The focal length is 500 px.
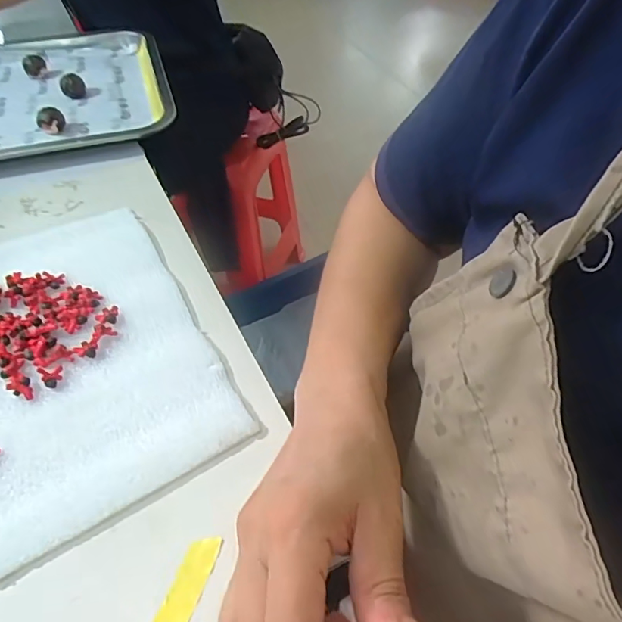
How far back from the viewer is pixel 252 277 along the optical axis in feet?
3.801

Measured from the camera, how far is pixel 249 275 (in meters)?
1.155

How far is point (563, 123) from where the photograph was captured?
0.630 feet

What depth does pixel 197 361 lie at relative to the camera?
12.84 inches

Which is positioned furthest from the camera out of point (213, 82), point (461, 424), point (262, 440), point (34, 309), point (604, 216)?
point (213, 82)

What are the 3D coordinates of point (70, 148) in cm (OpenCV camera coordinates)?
(-22.6, -15.3, 47.5)

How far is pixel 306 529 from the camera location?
181 millimetres

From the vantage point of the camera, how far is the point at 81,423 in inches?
11.61

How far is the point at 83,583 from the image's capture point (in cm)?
24.7

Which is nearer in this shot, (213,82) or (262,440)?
(262,440)

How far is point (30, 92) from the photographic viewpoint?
1.867ft

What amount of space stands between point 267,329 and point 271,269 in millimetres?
331

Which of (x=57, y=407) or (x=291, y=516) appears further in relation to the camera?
(x=57, y=407)

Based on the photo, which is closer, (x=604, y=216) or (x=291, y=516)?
(x=604, y=216)

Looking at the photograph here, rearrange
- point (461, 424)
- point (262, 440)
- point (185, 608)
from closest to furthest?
point (461, 424) → point (185, 608) → point (262, 440)

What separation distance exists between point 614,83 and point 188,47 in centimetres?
80.3

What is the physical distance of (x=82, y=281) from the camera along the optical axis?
366 millimetres

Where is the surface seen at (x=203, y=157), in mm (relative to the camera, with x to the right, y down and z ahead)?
(-210, -300, 988)

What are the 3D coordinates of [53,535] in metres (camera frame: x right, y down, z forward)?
(-0.131, 0.114, 0.255)

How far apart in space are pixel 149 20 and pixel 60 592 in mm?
819

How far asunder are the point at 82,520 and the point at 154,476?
40mm

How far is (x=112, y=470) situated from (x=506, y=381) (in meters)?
0.212

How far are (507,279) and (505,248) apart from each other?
0.048 ft
